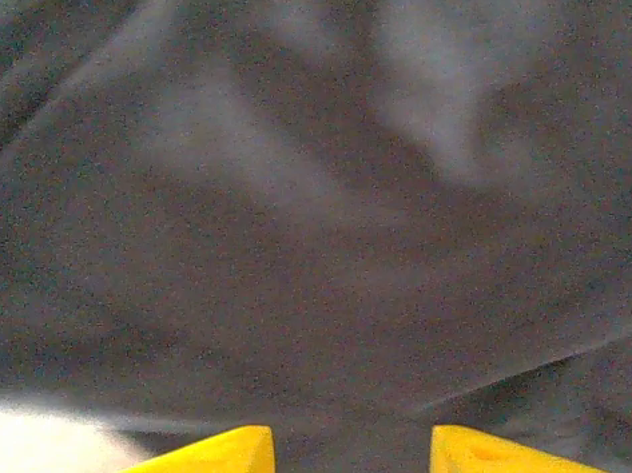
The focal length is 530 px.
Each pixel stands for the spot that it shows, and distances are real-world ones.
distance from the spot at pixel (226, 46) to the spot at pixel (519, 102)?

9.9 centimetres

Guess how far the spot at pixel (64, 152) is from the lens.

19.2 centimetres

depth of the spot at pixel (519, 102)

17.2 centimetres

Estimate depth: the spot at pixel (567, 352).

19.2 centimetres

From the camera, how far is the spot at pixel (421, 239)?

18.7 centimetres

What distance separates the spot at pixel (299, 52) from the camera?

17.6 centimetres

